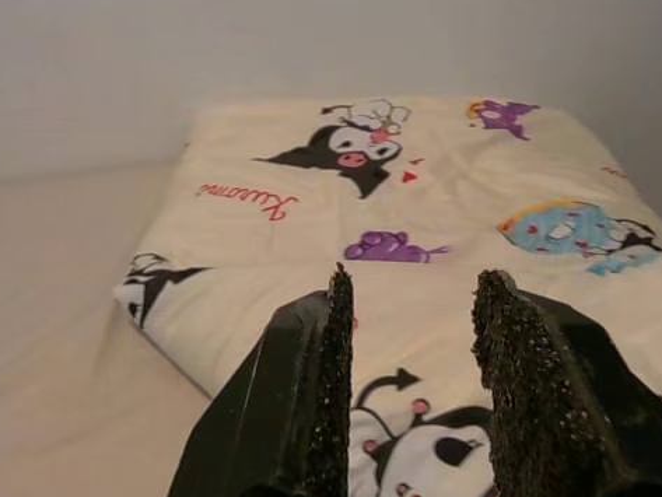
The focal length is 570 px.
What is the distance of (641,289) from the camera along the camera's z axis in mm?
424

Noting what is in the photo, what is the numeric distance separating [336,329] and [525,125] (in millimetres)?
845

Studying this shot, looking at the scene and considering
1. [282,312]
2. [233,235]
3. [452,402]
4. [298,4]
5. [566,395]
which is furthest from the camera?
[298,4]

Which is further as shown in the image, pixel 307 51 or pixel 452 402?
pixel 307 51

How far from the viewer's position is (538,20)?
2.917 ft

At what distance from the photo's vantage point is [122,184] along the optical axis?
0.915m

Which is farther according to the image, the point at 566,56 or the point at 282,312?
the point at 566,56

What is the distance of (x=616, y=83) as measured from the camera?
0.947m

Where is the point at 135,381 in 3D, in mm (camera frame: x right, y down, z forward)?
(-193, 131, 572)

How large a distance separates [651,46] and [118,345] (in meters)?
0.915

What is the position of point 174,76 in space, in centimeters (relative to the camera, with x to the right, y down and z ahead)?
(-24.5, -26.9, 91.0)

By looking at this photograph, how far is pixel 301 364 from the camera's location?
0.074m

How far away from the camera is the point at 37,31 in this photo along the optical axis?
869mm

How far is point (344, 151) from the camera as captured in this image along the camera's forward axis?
84.5 centimetres

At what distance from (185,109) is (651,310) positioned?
760mm

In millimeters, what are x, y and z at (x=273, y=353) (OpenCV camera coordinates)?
(-8, 14, 78)

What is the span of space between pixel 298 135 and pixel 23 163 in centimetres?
46.8

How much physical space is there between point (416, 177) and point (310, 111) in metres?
0.243

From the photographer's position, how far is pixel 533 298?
0.290ft

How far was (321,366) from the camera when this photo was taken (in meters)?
0.075

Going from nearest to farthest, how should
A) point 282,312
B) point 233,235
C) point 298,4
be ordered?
point 282,312 → point 233,235 → point 298,4

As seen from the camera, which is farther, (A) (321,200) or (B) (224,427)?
(A) (321,200)

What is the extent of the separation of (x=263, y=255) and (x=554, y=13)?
609 mm
